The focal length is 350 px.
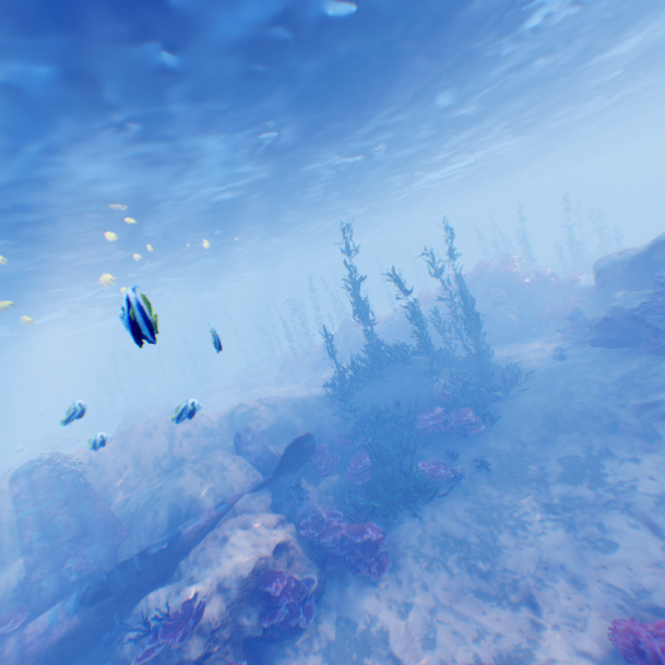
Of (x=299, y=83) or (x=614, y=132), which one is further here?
(x=614, y=132)

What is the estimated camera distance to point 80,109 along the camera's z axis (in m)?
8.96

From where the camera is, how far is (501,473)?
1091 cm

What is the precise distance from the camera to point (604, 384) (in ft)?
38.2

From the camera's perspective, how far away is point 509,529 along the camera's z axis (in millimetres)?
9346

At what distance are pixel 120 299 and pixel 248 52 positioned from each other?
114ft

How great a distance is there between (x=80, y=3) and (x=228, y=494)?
40.3ft

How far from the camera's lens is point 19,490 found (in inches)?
469

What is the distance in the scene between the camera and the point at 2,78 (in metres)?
7.34

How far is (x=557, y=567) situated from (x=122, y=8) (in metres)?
15.0

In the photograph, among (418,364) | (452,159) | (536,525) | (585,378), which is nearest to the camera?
(536,525)

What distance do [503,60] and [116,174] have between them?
15.7m

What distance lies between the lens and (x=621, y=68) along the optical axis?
20207mm

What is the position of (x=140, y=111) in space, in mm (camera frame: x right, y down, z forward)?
(-5414, -6196, 9825)

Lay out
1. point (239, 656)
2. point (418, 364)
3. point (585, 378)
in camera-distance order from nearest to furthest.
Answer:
point (239, 656)
point (585, 378)
point (418, 364)

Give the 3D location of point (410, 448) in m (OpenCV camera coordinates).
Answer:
(2.90, 4.36, 13.11)

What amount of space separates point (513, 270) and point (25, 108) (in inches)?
970

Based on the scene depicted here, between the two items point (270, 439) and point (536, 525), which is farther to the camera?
point (270, 439)

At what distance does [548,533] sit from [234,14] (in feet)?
47.0

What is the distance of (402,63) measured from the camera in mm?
12080

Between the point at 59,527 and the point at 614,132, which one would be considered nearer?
the point at 59,527

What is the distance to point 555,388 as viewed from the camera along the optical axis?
43.0ft

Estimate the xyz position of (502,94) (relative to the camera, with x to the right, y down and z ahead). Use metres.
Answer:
(8.54, -11.94, 17.88)
